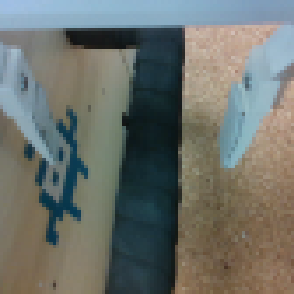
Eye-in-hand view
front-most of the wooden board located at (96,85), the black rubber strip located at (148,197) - The black rubber strip.
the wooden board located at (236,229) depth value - 304 mm.
